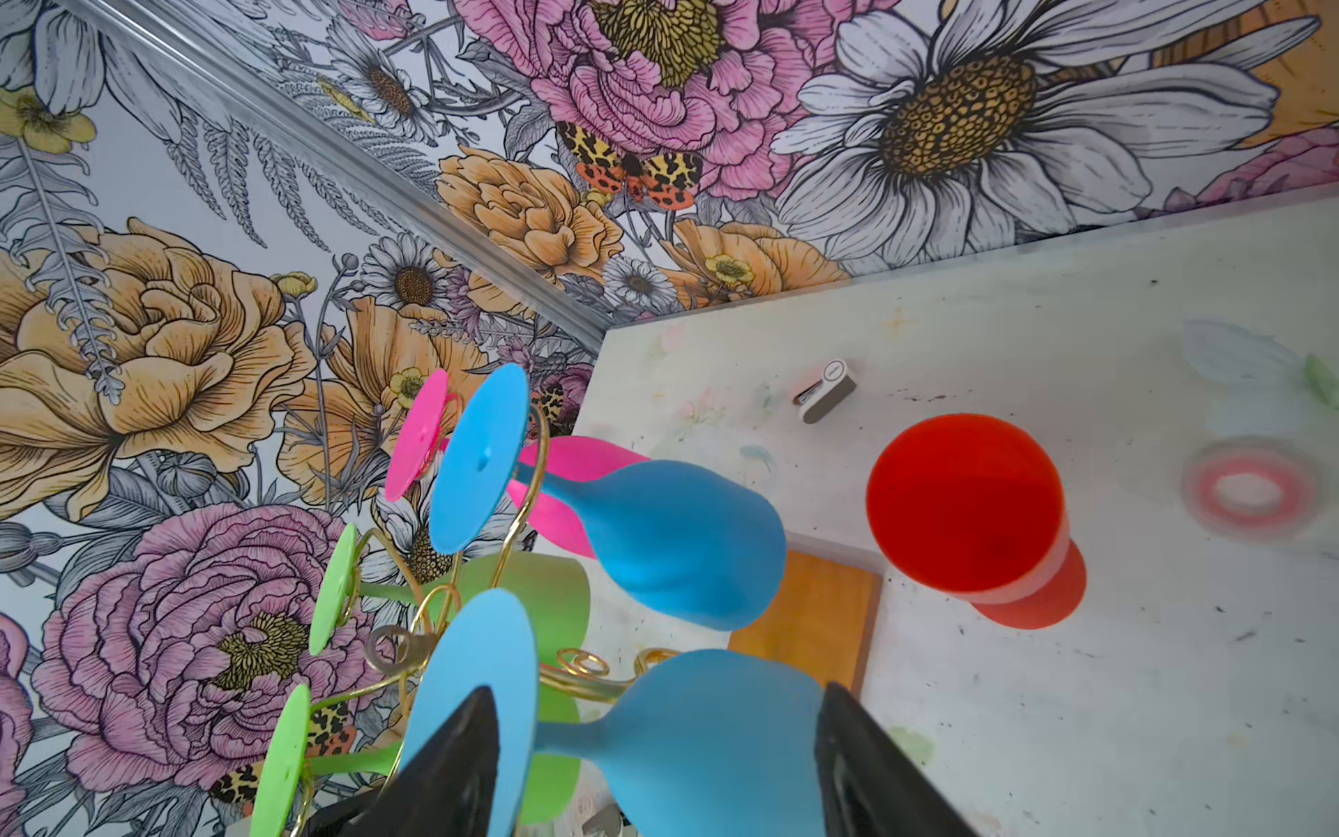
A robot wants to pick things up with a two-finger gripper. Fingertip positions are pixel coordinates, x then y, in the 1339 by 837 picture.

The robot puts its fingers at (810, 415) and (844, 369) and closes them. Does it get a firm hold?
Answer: No

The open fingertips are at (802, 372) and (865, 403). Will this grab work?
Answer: Yes

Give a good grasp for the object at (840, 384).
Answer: [[795, 420], [861, 362]]

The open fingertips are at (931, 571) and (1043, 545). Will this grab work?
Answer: No

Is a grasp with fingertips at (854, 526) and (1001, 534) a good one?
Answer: Yes

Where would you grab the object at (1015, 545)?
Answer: [[888, 569], [1094, 523]]

